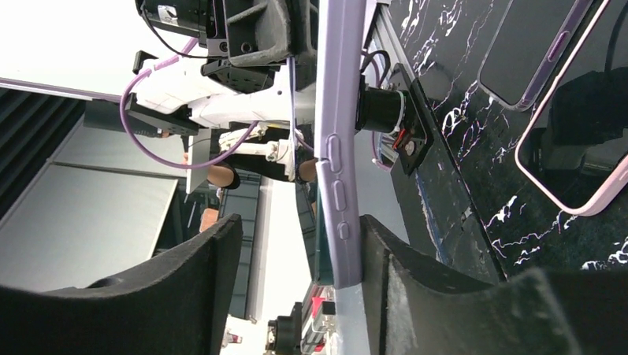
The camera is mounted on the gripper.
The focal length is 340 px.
So is the point at (x=339, y=308) further from the camera than 50cm, would you say? Reply YES or NO.
YES
the depth at the point at (x=165, y=238)?
289.6cm
How far does the point at (x=328, y=342) lie from the point of view of this shot?
78.6cm
How far away does the point at (x=152, y=239) sit from the point where this was shot?
280.5cm
